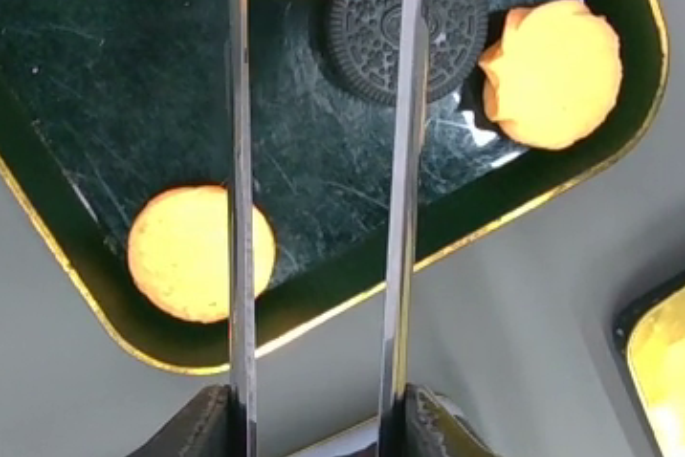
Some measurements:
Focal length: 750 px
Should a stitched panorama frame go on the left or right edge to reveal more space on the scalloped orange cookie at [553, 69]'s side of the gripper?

right

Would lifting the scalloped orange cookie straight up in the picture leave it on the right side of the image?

yes

